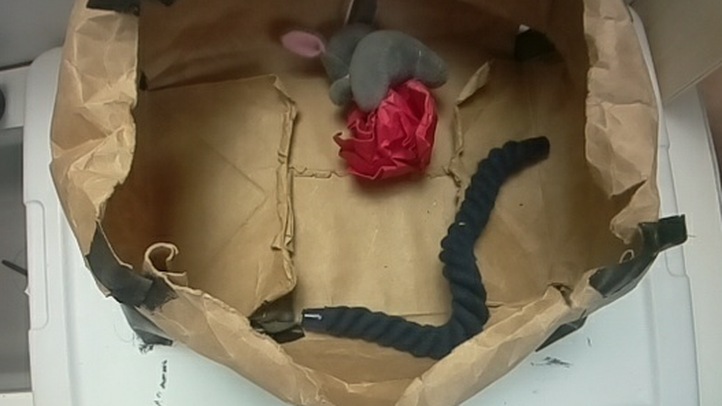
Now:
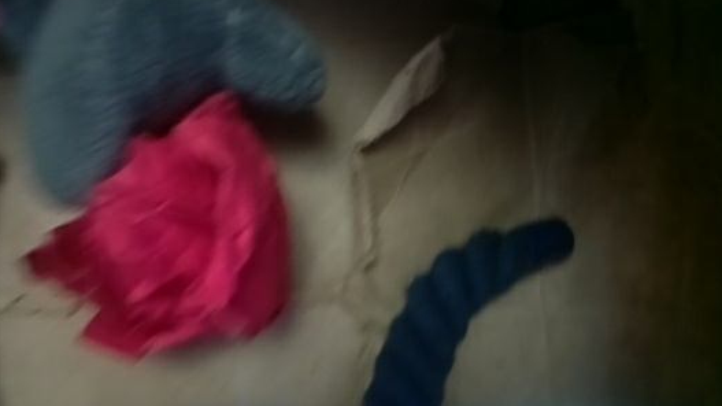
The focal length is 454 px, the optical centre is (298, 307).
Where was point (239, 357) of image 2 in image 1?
[402, 194]
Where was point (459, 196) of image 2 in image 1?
[499, 128]
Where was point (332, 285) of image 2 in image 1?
[443, 165]
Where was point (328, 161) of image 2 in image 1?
[442, 114]
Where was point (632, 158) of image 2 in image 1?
[572, 108]
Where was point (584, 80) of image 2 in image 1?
[550, 78]
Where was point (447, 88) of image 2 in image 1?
[492, 84]
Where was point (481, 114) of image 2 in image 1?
[507, 95]
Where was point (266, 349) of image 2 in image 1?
[414, 191]
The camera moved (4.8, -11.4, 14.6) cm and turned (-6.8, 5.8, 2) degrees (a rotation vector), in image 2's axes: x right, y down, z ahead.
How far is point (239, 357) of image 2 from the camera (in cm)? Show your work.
Match in image 1: (402, 194)
Lens distortion: small
Corrected for the turn = (402, 194) rotated by (6.8, -5.8, -2) degrees = (353, 134)
Shift in y = 134 - 357 = -223 px
Pixels from centre = 134 - 307 = -173 px
Depth = (focal length · move down - pixels from centre · move ahead) / shift = (454 · (-11.4) - (-173) · 14.6) / (-223) = (-5175.6 - (-2525.8)) / (-223) = -2649.8 / (-223) = 11.9 cm
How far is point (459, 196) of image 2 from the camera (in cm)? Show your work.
Match in image 1: (499, 128)
Lens distortion: small
Corrected for the turn = (499, 128) rotated by (6.8, -5.8, -2) degrees = (448, 65)
Shift in y = 65 - 196 = -131 px
Pixels from centre = 65 - 307 = -242 px
Depth = (focal length · move down - pixels from centre · move ahead) / shift = (454 · (-11.4) - (-242) · 14.6) / (-131) = (-5175.6 - (-3533.2)) / (-131) = -1642.4 / (-131) = 12.5 cm
